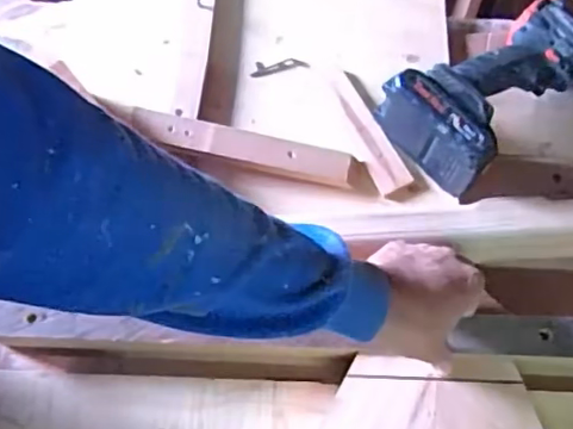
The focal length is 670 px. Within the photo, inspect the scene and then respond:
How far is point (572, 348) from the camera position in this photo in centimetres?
54.8

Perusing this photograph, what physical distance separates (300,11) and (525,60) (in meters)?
0.240

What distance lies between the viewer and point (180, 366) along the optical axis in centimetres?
60.2

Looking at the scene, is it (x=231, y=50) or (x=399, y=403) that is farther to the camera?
(x=231, y=50)

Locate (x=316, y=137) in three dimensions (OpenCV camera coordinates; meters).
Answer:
(0.029, -0.075, 0.651)

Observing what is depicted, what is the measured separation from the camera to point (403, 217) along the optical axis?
58.1 centimetres

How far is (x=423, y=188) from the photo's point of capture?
0.642 meters

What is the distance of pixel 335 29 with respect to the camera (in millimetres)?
719

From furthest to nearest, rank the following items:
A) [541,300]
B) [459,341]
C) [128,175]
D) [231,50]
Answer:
[231,50], [541,300], [459,341], [128,175]

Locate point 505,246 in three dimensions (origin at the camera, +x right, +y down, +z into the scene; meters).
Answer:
(0.190, 0.027, 0.578)

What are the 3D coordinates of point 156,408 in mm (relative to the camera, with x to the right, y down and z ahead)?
(-110, 164, 569)

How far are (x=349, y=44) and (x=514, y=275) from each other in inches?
11.49

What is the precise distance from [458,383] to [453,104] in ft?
0.790

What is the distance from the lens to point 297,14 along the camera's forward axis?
720mm

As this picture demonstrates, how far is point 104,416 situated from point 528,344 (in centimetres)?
36.0

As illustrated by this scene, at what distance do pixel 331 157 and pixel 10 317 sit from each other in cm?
31.8

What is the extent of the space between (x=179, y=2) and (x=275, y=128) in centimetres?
17.8

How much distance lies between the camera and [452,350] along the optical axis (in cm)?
54.6

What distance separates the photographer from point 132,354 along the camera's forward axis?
604 mm

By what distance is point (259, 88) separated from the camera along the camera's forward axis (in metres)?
0.687

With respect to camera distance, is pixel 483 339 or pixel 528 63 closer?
pixel 483 339

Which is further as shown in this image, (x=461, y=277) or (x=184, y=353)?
(x=184, y=353)

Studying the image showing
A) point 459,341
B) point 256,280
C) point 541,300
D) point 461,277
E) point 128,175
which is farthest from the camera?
point 541,300
